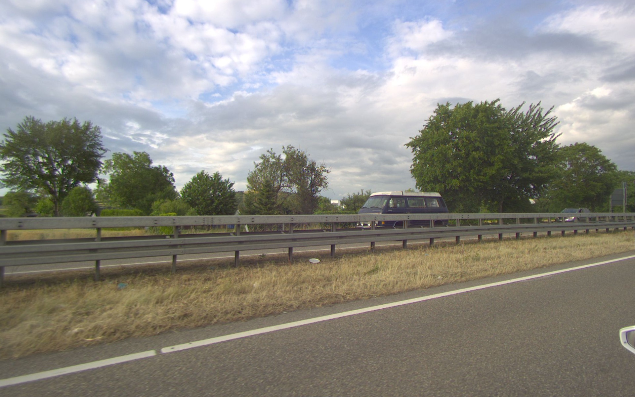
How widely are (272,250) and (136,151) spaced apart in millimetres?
64416

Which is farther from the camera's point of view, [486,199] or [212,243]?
[486,199]

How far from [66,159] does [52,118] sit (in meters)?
5.85

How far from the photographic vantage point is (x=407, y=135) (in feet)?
109

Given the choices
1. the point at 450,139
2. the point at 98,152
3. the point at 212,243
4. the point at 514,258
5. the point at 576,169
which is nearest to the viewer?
the point at 212,243

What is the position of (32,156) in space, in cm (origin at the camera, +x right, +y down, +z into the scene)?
(-3773, -553, 4279)

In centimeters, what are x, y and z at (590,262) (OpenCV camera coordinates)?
(690, 151, 832)

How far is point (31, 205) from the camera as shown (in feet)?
209

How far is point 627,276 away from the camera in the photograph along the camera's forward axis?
686 cm

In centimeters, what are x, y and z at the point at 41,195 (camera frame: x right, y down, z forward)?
(-5549, -108, 6498)

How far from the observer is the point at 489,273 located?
687 centimetres

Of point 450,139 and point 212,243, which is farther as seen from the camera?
point 450,139

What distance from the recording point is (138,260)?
791cm

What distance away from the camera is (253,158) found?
3440cm

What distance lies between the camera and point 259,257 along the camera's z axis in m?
7.92

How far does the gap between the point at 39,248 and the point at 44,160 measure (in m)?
51.8

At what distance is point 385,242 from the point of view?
11463 mm

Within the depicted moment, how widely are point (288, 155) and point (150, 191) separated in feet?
127

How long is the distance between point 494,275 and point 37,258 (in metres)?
8.39

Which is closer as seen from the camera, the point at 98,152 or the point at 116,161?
the point at 98,152

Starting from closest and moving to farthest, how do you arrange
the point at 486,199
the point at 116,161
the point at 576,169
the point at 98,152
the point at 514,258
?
1. the point at 514,258
2. the point at 486,199
3. the point at 576,169
4. the point at 98,152
5. the point at 116,161

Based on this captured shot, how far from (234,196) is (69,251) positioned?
40550mm

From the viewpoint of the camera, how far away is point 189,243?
6580 millimetres
